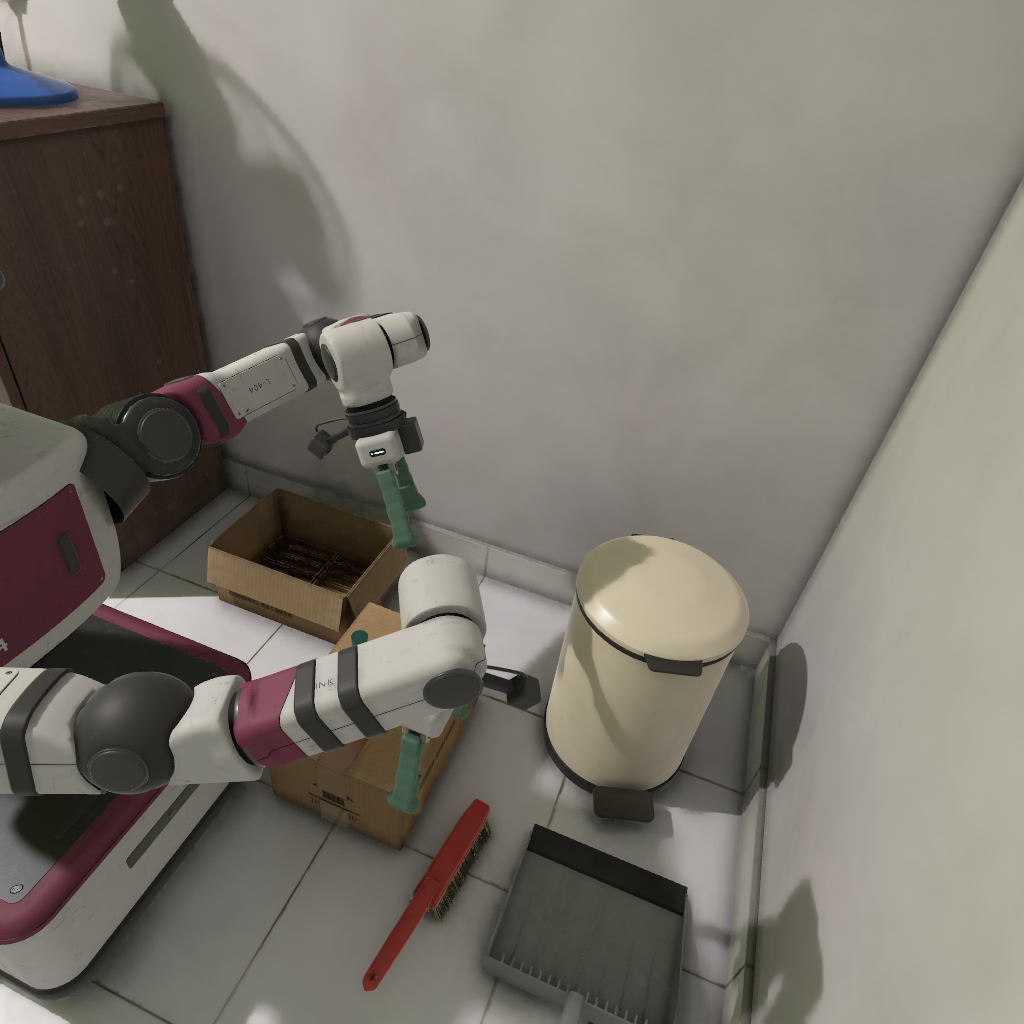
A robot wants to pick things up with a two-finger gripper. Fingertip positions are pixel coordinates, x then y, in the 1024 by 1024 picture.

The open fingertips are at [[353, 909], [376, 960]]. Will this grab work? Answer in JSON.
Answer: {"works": false, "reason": "finger_hits_object"}

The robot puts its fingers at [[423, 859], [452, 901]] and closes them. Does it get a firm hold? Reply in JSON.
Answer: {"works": true}

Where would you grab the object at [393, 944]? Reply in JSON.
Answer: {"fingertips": [[412, 882], [447, 905]]}

